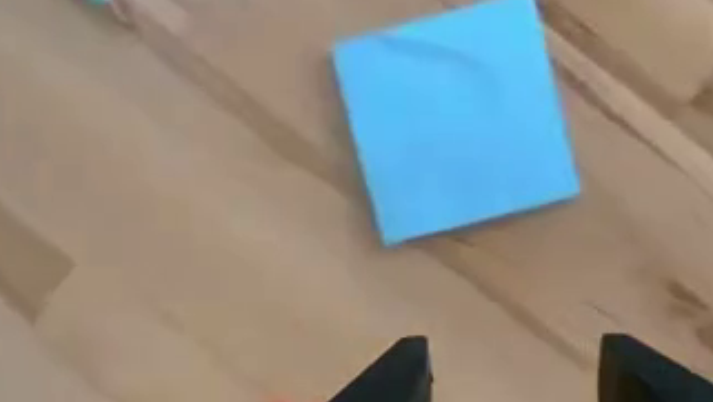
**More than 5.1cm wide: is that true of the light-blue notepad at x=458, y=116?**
Yes.

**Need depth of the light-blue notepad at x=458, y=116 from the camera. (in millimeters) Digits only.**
266

